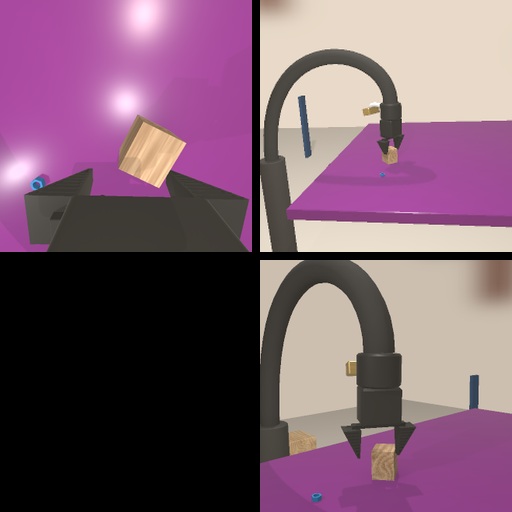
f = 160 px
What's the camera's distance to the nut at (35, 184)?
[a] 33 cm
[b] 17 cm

[b]

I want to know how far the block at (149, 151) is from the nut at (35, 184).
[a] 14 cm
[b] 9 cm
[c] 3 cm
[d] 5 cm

[a]

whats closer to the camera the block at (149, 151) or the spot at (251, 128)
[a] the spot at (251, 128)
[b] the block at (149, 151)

[b]

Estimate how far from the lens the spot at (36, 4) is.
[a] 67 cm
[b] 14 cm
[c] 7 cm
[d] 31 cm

[b]

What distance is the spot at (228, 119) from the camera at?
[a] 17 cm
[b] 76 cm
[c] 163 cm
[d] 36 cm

[a]

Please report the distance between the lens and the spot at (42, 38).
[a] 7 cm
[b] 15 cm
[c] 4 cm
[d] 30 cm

[b]

